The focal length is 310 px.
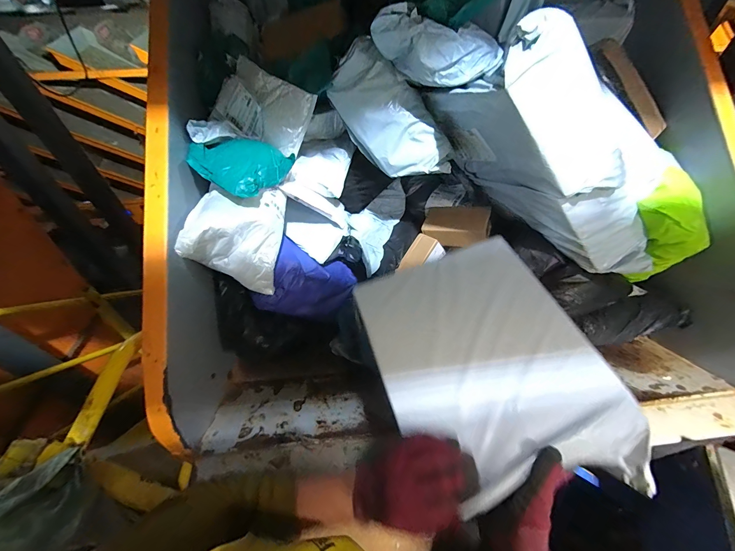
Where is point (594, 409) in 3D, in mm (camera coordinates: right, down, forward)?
(253, 150, 346)

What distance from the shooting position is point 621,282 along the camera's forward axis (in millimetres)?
617

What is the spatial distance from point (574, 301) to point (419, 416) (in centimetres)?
40.6

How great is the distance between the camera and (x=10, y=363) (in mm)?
1193

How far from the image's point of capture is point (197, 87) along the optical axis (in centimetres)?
61.0

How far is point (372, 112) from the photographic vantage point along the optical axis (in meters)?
0.564

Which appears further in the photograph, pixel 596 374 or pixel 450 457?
pixel 596 374

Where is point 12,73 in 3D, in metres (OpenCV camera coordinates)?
(-1.136, -0.648, 0.994)

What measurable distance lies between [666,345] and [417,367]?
0.694 metres

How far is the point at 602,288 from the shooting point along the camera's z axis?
59.9 centimetres

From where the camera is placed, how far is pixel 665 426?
54.5 centimetres

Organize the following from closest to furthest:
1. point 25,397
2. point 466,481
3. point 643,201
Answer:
point 466,481 < point 643,201 < point 25,397

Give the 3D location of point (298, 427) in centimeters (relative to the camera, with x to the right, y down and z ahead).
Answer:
(-12.4, 27.2, 55.4)

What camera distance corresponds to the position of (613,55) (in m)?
0.622

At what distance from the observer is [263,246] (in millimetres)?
531

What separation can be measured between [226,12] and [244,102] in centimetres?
24.1

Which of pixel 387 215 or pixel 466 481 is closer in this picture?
pixel 466 481

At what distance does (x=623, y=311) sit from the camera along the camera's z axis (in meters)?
0.629

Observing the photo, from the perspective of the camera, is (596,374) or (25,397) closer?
(596,374)

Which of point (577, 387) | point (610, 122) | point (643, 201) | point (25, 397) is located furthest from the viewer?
point (25, 397)

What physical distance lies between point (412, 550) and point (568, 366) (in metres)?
1.076

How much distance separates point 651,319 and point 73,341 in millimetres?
2018

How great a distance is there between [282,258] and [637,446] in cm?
55.5
